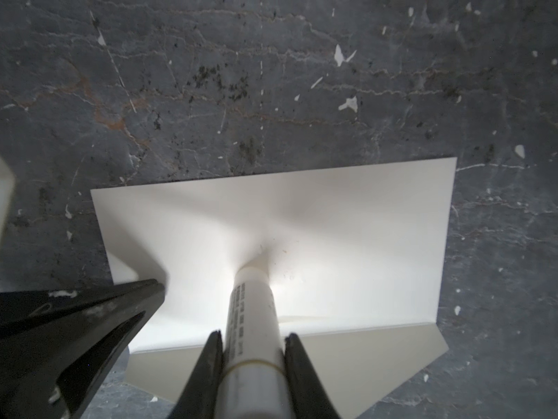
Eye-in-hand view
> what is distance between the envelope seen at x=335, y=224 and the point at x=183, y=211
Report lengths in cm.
About 9.6 cm
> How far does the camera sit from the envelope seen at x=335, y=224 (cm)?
About 15.4 cm
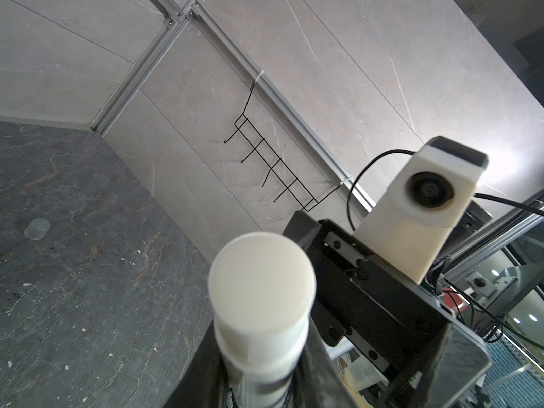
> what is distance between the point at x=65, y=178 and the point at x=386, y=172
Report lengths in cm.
About 81.2 cm
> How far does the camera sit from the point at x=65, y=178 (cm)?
About 49.2 cm
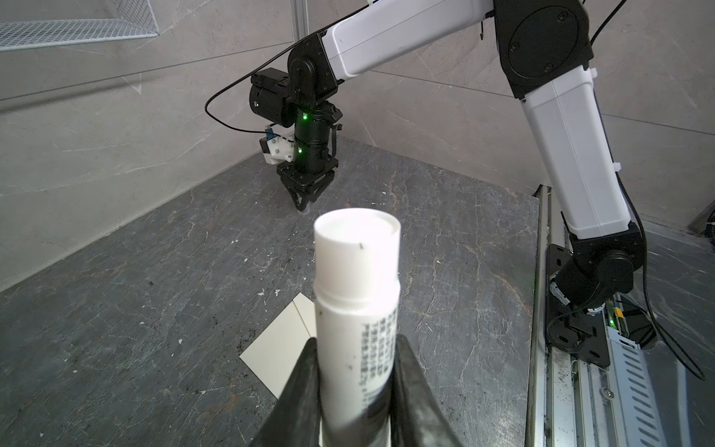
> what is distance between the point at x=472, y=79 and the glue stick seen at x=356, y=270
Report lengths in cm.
About 66.7 cm
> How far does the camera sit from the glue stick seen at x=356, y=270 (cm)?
About 5.9 cm
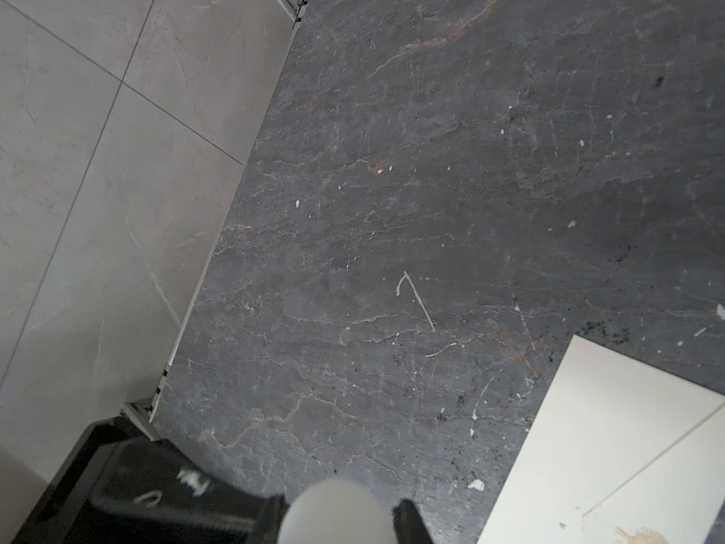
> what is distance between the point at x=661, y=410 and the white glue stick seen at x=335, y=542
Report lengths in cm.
About 29.2 cm
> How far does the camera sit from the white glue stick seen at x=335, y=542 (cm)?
About 6.8 cm
